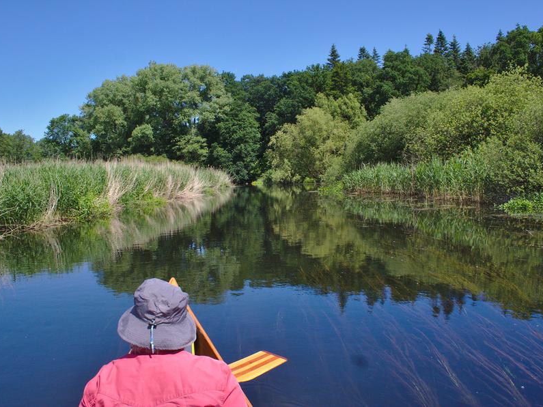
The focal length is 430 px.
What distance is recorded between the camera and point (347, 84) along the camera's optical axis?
199ft

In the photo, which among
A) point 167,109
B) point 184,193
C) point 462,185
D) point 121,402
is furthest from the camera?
point 167,109

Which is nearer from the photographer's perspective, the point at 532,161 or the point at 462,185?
the point at 532,161

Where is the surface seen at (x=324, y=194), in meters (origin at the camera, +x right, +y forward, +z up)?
(3.80, 30.83, 0.62)

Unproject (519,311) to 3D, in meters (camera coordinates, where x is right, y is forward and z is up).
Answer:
(3.30, 5.66, -1.43)

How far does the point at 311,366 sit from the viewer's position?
4325 mm

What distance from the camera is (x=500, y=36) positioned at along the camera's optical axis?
246ft

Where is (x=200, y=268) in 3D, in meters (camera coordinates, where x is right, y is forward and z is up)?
(-1.43, 8.62, -1.31)

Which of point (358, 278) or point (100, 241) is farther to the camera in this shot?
point (100, 241)

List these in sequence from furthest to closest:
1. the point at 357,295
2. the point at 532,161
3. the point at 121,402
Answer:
the point at 532,161 → the point at 357,295 → the point at 121,402

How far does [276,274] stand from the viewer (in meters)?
8.17

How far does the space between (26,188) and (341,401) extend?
12086 millimetres

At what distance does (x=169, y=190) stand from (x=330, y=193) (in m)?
11.4

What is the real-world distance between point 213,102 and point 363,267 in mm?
46442

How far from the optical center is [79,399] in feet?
12.5

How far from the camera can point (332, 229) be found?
13549 mm

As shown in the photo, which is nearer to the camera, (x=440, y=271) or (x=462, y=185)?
(x=440, y=271)

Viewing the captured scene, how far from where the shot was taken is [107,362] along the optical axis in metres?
4.56

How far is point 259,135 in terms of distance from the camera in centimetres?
5573

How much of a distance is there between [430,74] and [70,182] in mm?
58710

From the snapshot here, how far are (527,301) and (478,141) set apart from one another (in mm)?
18144

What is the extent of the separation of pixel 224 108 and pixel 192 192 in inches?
923

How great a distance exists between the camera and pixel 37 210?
13.5 meters
